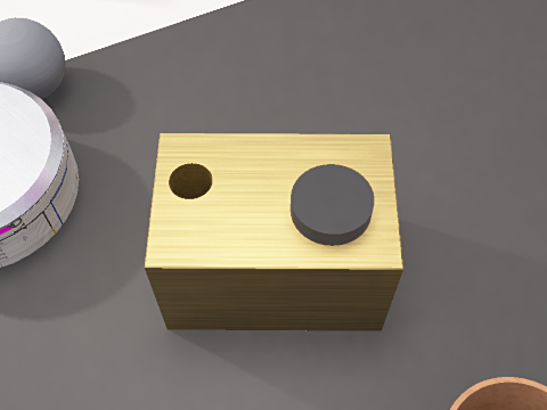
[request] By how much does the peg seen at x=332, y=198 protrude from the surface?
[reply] 8 mm
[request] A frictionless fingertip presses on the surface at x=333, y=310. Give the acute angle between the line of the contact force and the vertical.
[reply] 90°
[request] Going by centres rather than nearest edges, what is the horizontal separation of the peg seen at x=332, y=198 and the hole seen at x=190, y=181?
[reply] 53 mm
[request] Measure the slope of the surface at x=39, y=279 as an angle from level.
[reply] 0°
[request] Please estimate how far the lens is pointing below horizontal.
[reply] 57°
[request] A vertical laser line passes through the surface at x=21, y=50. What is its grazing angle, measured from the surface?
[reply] 54°
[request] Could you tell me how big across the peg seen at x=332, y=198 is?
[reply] 29 mm
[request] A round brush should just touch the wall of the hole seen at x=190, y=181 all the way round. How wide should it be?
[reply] 16 mm
